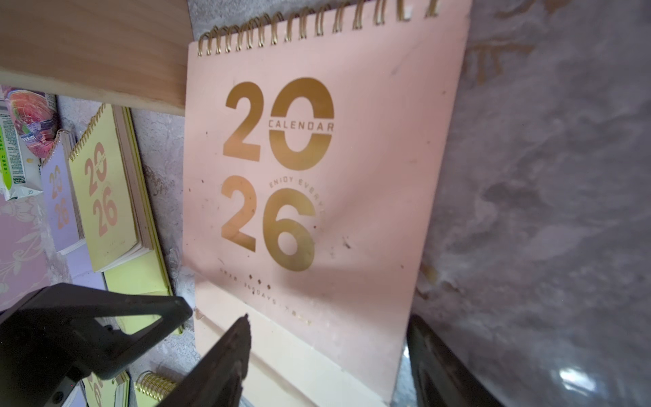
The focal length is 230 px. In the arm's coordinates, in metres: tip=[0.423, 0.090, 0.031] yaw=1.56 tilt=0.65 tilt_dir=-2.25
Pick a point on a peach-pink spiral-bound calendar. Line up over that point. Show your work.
Peach-pink spiral-bound calendar: at (319, 99)
Spot straight below the gripper: (330, 326)
Error right in the image ~ -0.004 m
Error up in the image ~ 0.088 m
Image right, in the arm's axes = (cos(yaw), sin(yaw)) = (cos(1.56), sin(1.56)) = (0.011, 1.000)
Image up, in the arm's axes = (-sin(yaw), cos(yaw)) = (-1.000, 0.011)
Move = error right * image right + error up * image up = -0.004 * (0.011, 1.000) + 0.088 * (-1.000, 0.011) = (-0.088, -0.003) m
Target = tip + move = (0.423, 0.090) + (-0.088, -0.003) = (0.335, 0.087) m
Length of the move = sqrt((-0.088)**2 + (-0.003)**2) = 0.088 m
Lined up to begin with (within 0.02 m)? 0.088 >= 0.02, so no
